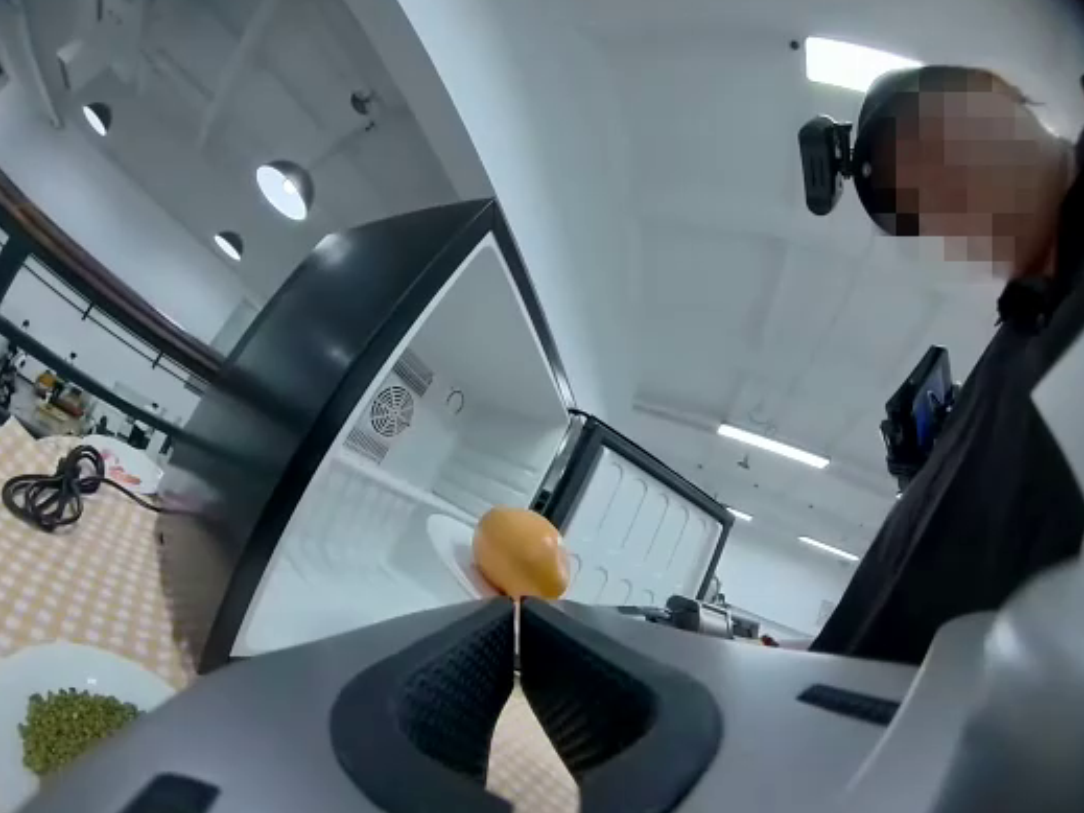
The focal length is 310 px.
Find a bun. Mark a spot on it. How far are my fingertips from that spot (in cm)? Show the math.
Where the fingertips would meet: at (534, 584), depth ≈ 11.0 cm
Bun: at (523, 552), depth ≈ 23.7 cm
Ahead = object depth - fingertip depth = 23.7 - 11.0 = 12.7 cm
Right of the fingertips ≈ 0.0 cm
Down from the fingertips ≈ 3.5 cm
Total distance = √(ahead² + right² + down²) = √(12.7² + 0.0² + 3.5²) = 13.2 cm
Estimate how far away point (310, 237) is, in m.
2.886
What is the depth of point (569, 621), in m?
0.086
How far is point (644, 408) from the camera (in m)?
4.493
